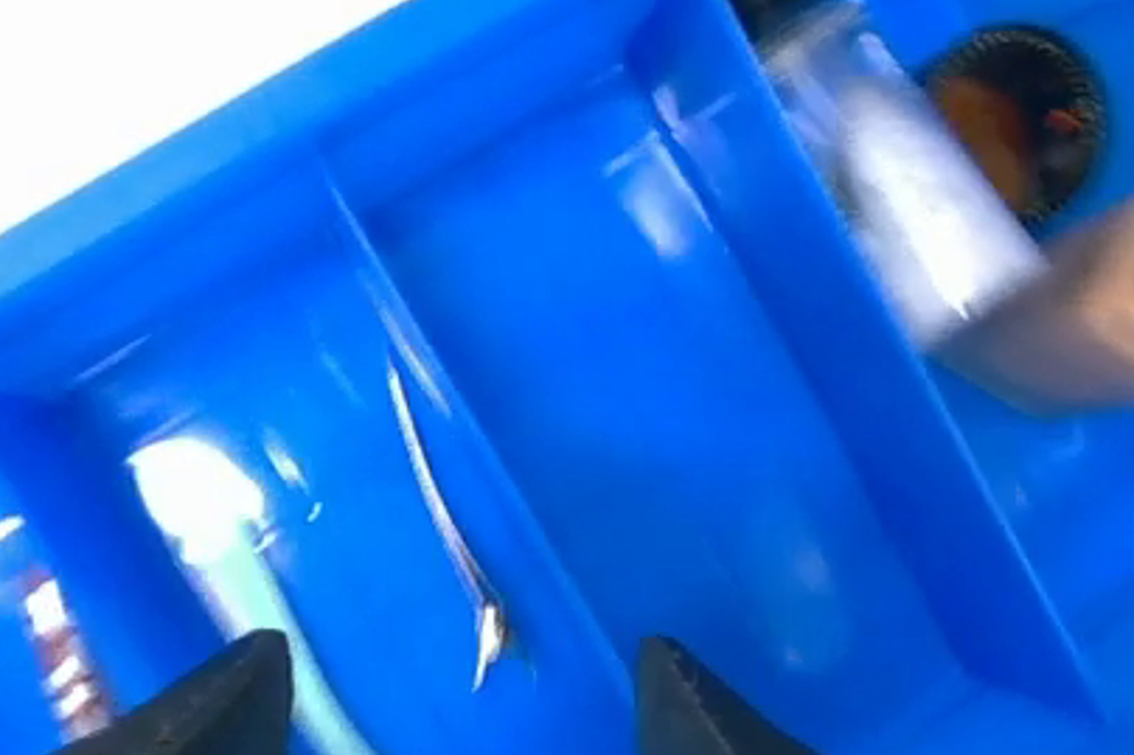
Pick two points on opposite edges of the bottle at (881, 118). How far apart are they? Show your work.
Actual size ~ 2.6 cm
Edges: (814, 164), (922, 92)
Size in the image = sqrt((922 - 814)**2 + (164 - 92)**2) = 130 px
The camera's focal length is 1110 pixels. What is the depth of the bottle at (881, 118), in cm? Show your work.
Distance from the camera = focal length * actual size / size in the image = 1110 * 2.6 / 130 = 22.2 cm
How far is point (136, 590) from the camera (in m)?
0.244
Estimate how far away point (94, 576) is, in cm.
22.4
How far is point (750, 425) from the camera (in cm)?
27.1
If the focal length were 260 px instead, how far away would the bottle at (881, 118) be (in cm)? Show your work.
Distance from the camera = focal length * actual size / size in the image = 260 * 2.6 / 130 = 5.2 cm
